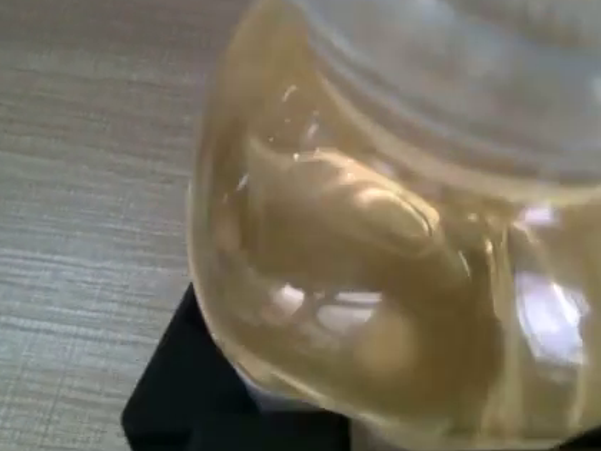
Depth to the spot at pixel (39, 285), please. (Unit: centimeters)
19.7 cm
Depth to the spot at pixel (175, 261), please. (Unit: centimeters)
20.2 cm
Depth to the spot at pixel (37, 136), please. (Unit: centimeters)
22.6 cm
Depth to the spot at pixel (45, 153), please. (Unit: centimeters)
22.2 cm
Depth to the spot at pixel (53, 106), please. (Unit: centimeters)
23.3 cm
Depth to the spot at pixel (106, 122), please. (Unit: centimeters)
23.0 cm
